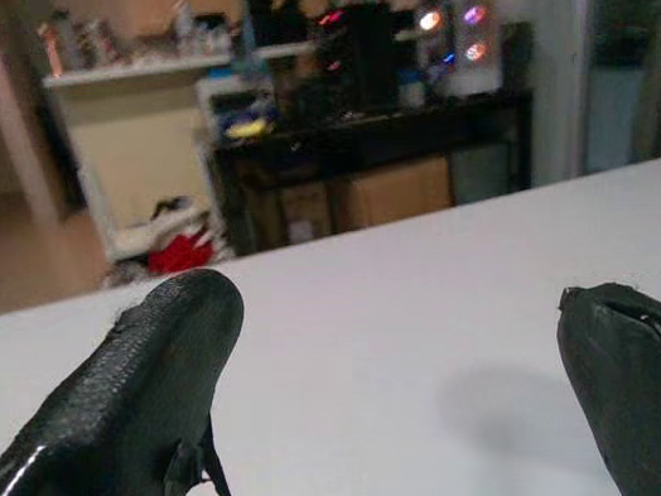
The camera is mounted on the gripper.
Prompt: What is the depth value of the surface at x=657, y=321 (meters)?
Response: approximately 0.071 m

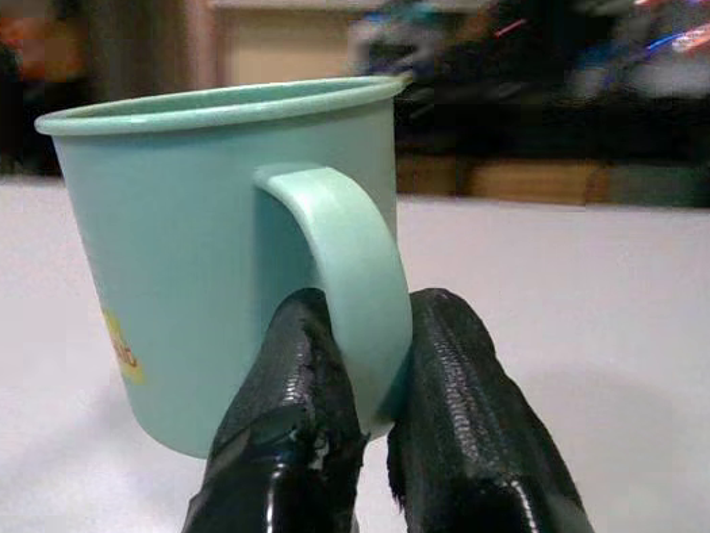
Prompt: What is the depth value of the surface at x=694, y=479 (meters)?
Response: approximately 0.266 m

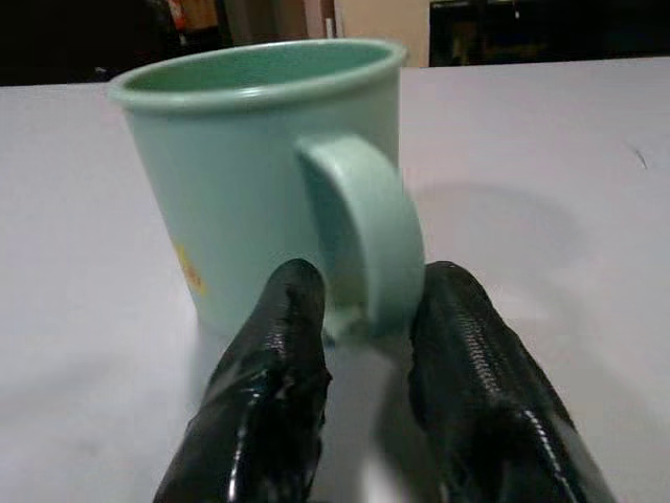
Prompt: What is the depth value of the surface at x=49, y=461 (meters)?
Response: approximately 0.118 m

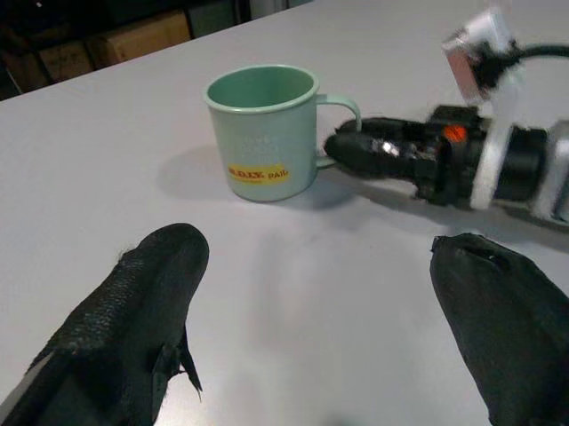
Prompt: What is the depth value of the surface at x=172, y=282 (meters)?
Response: approximately 0.074 m

